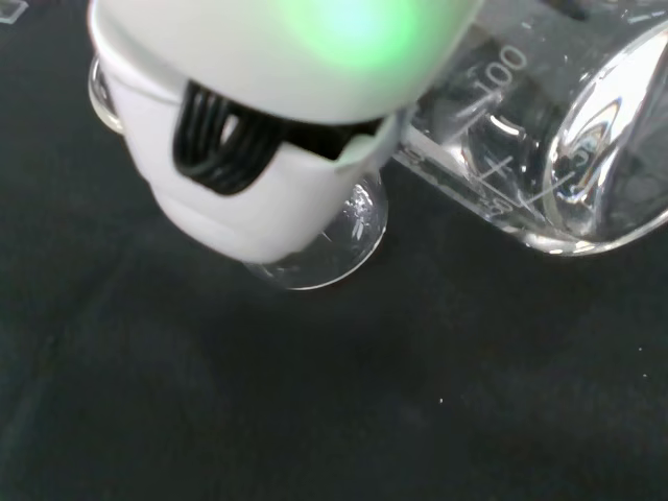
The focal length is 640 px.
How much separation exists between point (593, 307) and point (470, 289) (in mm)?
37

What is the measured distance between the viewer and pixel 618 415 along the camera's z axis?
6.99 inches

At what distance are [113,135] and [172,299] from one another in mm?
105

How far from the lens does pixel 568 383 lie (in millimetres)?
186

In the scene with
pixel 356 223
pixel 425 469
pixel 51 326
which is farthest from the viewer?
pixel 51 326

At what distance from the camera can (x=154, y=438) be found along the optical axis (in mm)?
222

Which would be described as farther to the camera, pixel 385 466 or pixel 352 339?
pixel 352 339

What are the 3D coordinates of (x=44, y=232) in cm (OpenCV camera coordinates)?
(-13.2, -0.9, 29.1)

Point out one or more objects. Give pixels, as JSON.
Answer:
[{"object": "standing beaker", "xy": [327, 243]}, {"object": "held beaker", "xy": [543, 158]}]

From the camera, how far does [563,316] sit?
0.196 m

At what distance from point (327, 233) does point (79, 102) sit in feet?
0.562

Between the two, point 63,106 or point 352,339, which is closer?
point 352,339

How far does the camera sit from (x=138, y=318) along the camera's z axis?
25.0cm

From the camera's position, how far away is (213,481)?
0.207 m

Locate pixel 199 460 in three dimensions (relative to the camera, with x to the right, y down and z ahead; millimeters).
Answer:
(-45, 69, 212)

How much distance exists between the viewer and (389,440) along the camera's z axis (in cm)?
19.5

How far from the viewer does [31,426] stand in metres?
0.242

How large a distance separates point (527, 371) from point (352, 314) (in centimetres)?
6.0
